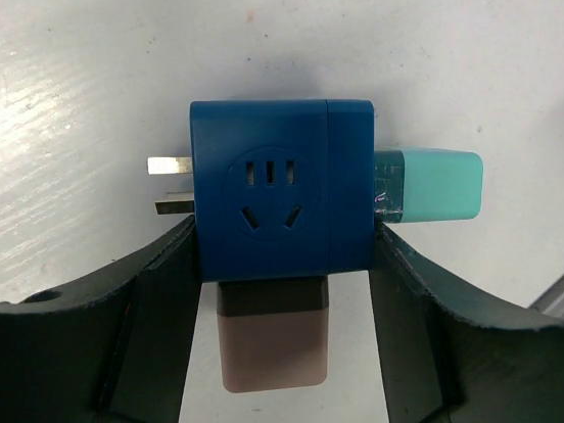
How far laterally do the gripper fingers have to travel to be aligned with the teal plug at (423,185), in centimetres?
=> right 5.1 centimetres
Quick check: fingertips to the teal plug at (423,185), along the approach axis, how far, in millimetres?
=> 17 millimetres
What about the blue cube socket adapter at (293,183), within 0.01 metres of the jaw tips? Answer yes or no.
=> no
